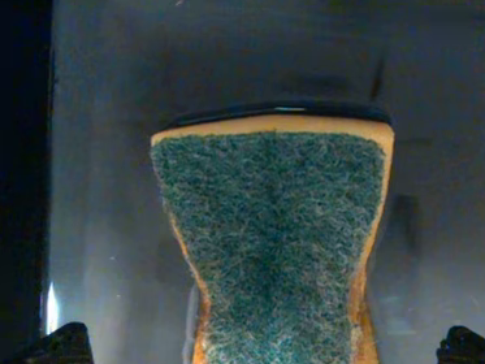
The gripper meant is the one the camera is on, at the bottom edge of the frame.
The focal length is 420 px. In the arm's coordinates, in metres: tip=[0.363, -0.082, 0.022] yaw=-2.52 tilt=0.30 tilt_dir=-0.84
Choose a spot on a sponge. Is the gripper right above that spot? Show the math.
Sponge: at (272, 178)
Spot straight below the gripper: (262, 335)
Offset right in the picture ≈ 0.002 m
Offset up in the picture ≈ 0.037 m
Picture right, in the arm's axes = (cos(yaw), sin(yaw)) = (cos(-2.52), sin(-2.52)) = (-0.813, -0.582)
Picture up, in the arm's axes = (-sin(yaw), cos(yaw)) = (0.582, -0.813)
Move = offset right × picture right + offset up × picture up = 0.002 × (-0.813, -0.582) + 0.037 × (0.582, -0.813) = (0.020, -0.031) m
Target = tip + move = (0.363, -0.082) + (0.020, -0.031) = (0.383, -0.113) m
Distance to move = √(0.020² + (-0.031)²) = 0.037 m
Lined up (within 0.02 m)? 0.037 ≥ 0.02, so no
